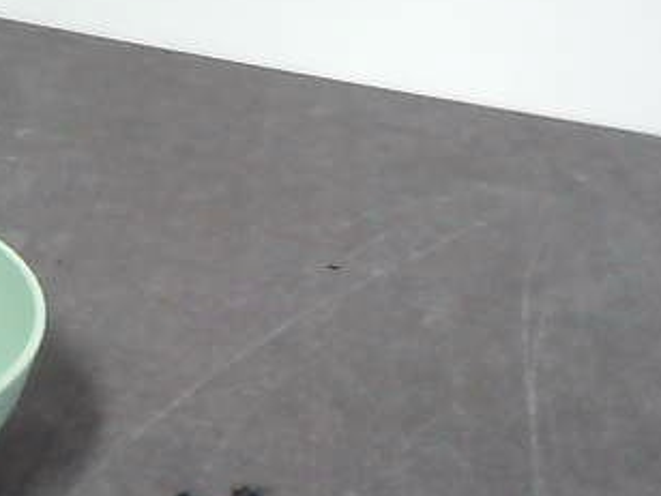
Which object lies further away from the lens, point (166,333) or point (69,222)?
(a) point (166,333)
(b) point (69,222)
(b) point (69,222)
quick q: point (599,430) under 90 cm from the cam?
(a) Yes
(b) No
(a) Yes
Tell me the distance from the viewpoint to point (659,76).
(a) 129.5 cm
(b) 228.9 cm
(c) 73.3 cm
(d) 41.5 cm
(c) 73.3 cm
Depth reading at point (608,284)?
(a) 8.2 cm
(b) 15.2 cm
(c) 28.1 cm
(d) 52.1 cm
(d) 52.1 cm
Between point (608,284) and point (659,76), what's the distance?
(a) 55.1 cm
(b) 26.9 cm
(b) 26.9 cm
